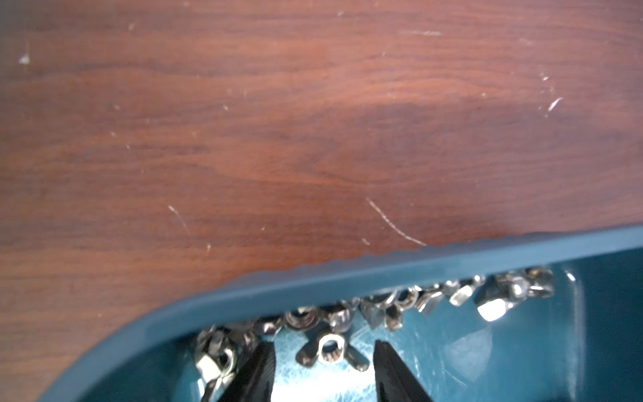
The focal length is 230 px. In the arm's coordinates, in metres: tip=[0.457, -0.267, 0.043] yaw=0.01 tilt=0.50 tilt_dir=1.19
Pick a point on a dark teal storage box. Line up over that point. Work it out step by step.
Dark teal storage box: pixel (563, 348)
Going straight down, the gripper lands at: (316, 330)
Offset right in the image ≈ 0.156 m
Offset up in the image ≈ -0.025 m
Image right, in the arm's axes = (cos(yaw), sin(yaw)) = (cos(0.01), sin(0.01)) = (1.000, 0.010)
Image up, in the arm's axes = (-sin(yaw), cos(yaw)) = (-0.010, 1.000)
Move = offset right × image right + offset up × image up = 0.156 × (1.000, 0.010) + (-0.025) × (-0.010, 1.000) = (0.156, -0.023) m
Goal = tip + move = (0.457, -0.267) + (0.156, -0.023) = (0.613, -0.290) m
Distance to move = √(0.156² + (-0.023)²) = 0.158 m
Lined up to begin with (within 0.02 m)? 0.158 ≥ 0.02, so no
